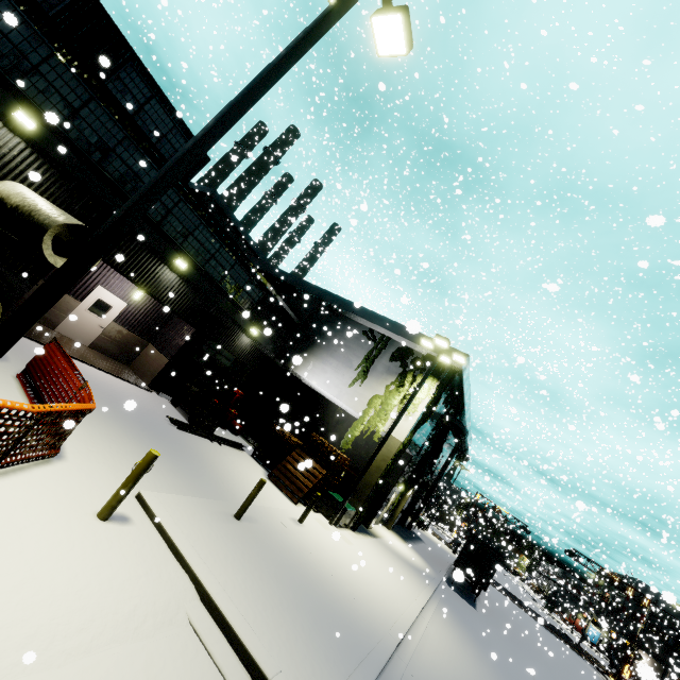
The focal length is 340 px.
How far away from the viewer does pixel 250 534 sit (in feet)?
28.7

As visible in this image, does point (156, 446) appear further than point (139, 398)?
No

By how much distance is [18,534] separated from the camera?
14.8ft

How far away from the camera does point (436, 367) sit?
61.2ft

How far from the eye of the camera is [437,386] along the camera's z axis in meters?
18.0

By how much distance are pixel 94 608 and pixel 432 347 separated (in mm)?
15735

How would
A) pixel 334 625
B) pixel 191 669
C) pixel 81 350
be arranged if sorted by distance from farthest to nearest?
1. pixel 81 350
2. pixel 334 625
3. pixel 191 669

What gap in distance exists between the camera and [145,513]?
6824mm

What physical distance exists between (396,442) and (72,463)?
547 inches

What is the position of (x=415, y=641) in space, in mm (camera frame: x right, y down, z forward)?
(2288, 9074, 10242)

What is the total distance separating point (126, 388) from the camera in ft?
45.1

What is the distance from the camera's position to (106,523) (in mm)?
5828

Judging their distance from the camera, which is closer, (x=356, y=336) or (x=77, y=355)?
(x=77, y=355)

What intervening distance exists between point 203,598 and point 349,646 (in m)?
3.51

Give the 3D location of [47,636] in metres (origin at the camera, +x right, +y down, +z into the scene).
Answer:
(-3.16, 3.21, 3.67)

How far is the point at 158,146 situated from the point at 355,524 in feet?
65.2

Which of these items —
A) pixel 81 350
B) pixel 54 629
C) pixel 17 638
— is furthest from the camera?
pixel 81 350

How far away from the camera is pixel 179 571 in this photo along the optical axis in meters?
5.95

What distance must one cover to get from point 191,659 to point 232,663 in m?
0.64

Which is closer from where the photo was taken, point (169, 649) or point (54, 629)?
point (54, 629)

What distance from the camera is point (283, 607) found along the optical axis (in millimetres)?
6801

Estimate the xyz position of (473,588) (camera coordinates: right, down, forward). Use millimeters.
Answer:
(10246, 19063, 26125)

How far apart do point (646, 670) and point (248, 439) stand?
765 inches
